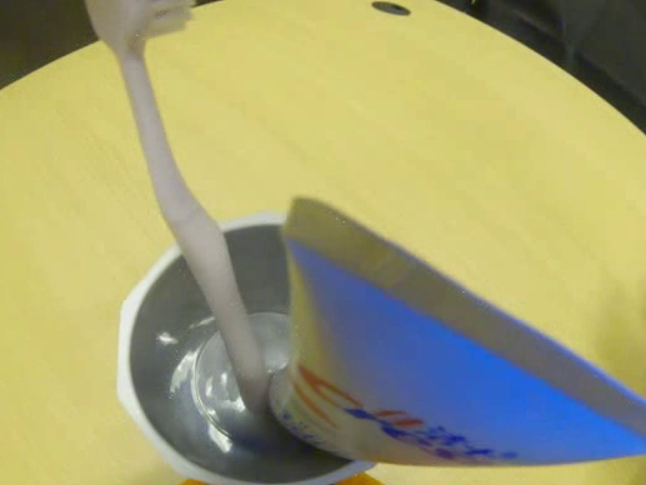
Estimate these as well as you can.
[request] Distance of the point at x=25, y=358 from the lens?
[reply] Depth: 7.8 inches.
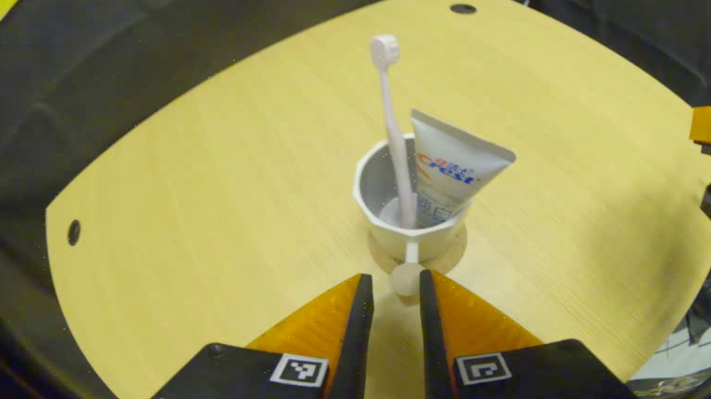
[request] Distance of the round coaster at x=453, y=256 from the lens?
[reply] Depth: 12.1 inches.
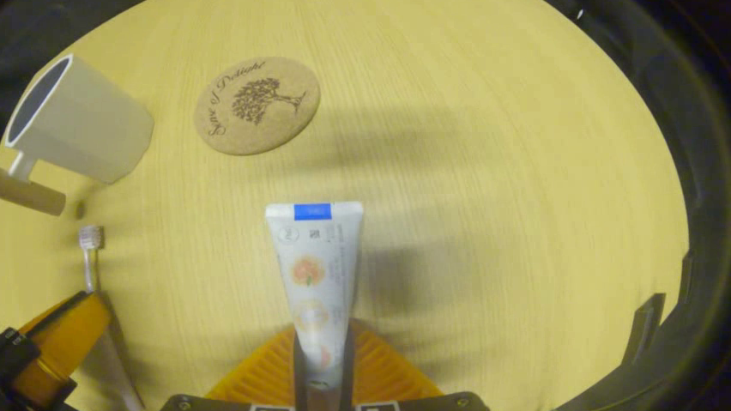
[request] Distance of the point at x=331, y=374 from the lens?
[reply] Depth: 4.3 inches.
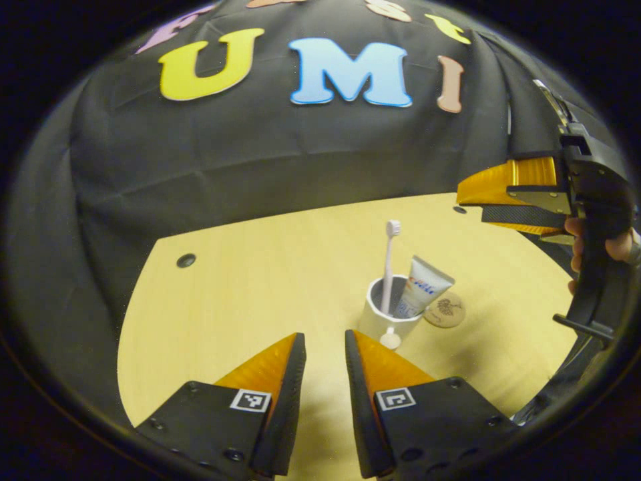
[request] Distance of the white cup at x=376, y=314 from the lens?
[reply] Depth: 9.5 inches.
